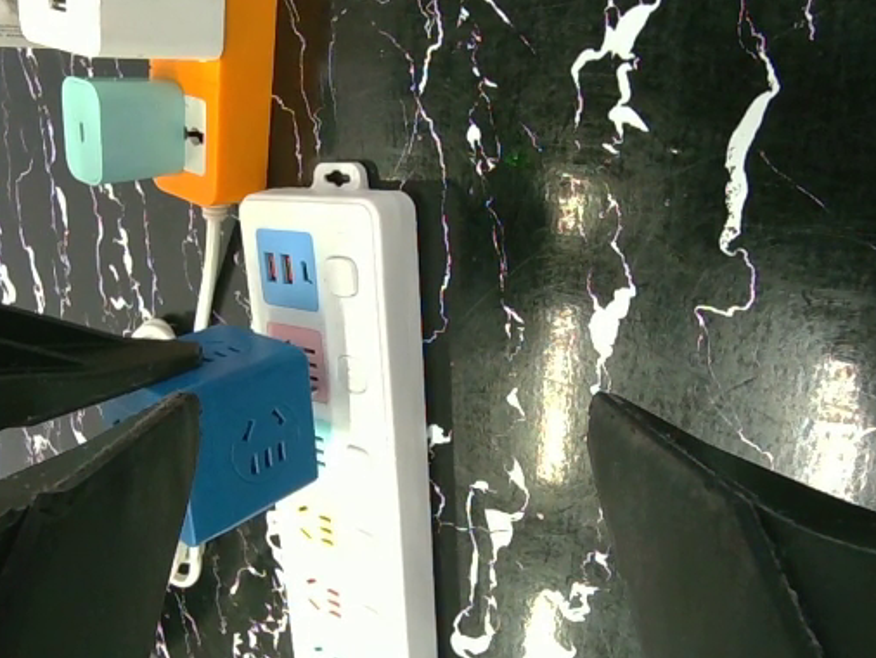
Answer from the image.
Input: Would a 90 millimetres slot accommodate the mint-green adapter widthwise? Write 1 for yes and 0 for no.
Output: 1
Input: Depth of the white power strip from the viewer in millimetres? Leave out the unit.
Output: 269
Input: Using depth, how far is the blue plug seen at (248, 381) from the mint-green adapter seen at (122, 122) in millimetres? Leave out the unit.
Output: 125
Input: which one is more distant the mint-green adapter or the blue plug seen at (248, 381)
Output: mint-green adapter
